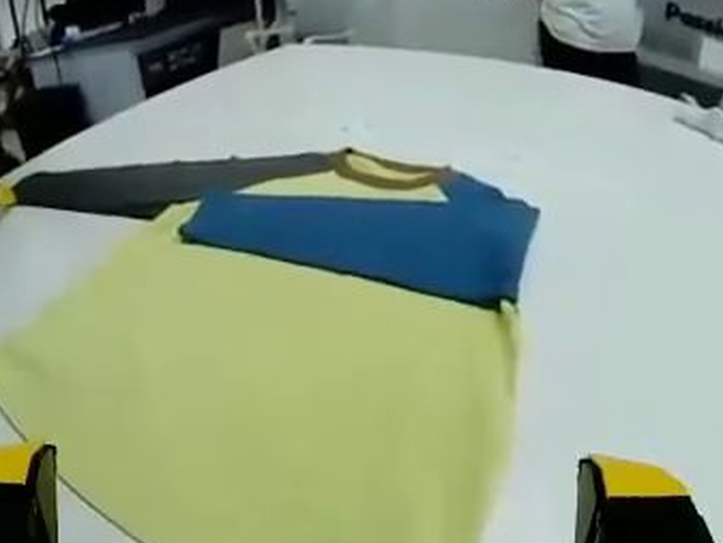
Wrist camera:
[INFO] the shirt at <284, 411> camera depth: 25.2 cm
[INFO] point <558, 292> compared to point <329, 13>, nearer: point <558, 292>
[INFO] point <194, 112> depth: 70.6 cm
